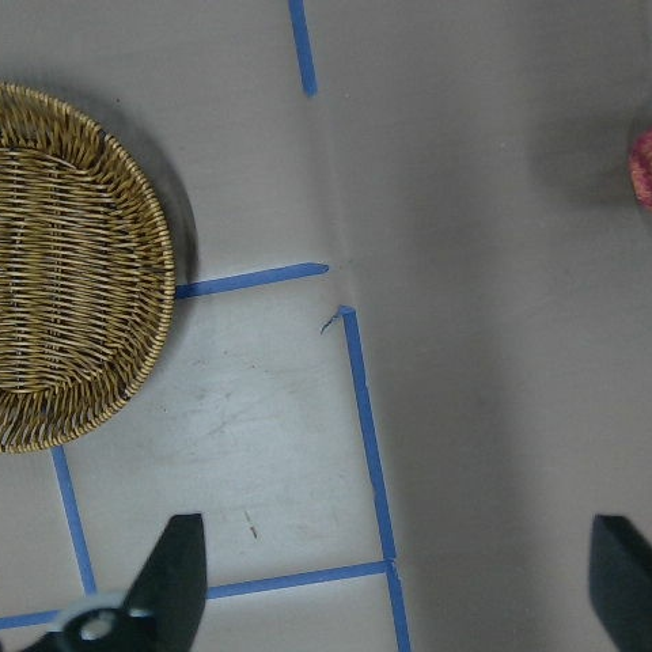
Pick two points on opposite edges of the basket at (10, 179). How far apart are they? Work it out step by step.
Real size: about 24.3 cm
Edges: (34, 91), (34, 450)
Apparent size = 450 - 91 = 359 px
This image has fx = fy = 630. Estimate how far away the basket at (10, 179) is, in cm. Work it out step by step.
Distance from the camera = focal length * real size / apparent size = 630 * 24.3 / 359 = 42.6 cm
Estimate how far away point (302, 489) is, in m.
0.48
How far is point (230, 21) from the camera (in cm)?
44.0
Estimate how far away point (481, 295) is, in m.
0.46
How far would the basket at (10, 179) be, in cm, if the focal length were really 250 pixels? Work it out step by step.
Distance from the camera = focal length * real size / apparent size = 250 * 24.3 / 359 = 16.9 cm
